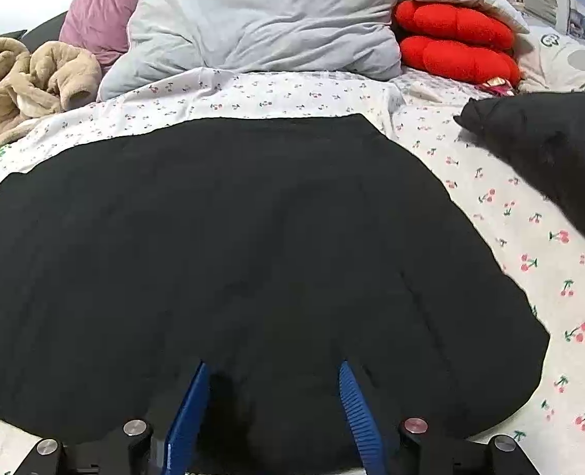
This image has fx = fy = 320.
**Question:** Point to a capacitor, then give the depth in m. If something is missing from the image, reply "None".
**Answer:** None

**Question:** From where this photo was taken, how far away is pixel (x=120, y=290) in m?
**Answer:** From where the picture was taken, pixel (x=120, y=290) is about 0.170 m away.

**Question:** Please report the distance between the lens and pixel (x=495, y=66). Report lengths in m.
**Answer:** The camera sees pixel (x=495, y=66) at a depth of 0.643 m.

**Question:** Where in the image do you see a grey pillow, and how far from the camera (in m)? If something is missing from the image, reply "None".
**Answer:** (x=264, y=14), 0.707 m

